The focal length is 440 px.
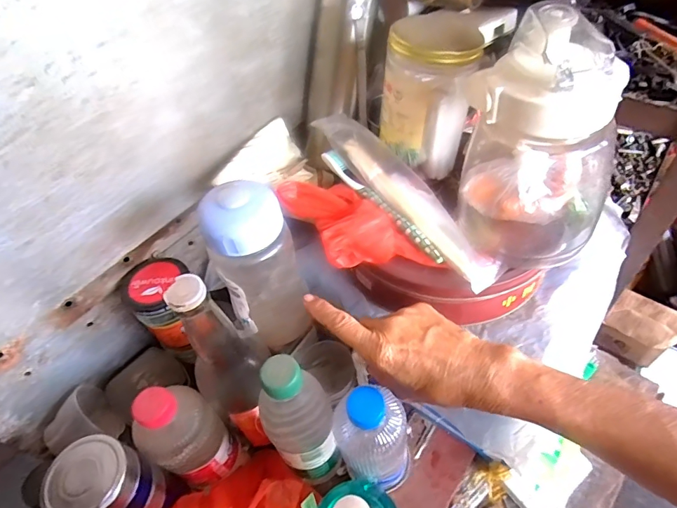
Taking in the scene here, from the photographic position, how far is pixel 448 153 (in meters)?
0.44

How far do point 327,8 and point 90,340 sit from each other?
42.6 cm

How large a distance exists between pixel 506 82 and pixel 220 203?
22.2cm

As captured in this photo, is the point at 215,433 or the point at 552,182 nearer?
the point at 552,182

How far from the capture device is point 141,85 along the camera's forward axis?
37.8 centimetres

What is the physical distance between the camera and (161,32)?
370mm

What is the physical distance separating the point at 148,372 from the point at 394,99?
379mm

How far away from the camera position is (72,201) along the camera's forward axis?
38.1 centimetres

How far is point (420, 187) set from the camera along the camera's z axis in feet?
1.37

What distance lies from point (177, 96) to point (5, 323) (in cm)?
24.5

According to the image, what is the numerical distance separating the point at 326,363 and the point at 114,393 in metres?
0.23

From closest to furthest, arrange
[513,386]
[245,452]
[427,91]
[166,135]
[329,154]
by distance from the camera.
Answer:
1. [513,386]
2. [427,91]
3. [166,135]
4. [329,154]
5. [245,452]

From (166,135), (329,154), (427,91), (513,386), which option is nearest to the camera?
(513,386)

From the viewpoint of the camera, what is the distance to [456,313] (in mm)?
419

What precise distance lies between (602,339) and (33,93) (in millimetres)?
1269

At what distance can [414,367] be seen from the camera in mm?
330

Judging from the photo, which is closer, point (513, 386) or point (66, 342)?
point (513, 386)

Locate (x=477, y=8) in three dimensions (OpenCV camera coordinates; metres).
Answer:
(0.155, -0.274, 0.483)

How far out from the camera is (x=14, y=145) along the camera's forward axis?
331 mm

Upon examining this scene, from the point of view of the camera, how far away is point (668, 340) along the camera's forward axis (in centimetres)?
92.1

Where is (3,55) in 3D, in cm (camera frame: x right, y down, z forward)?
(-22.1, -13.2, 30.1)

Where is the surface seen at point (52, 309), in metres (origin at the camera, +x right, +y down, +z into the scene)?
(-0.258, 0.050, 0.411)

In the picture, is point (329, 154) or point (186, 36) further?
point (329, 154)
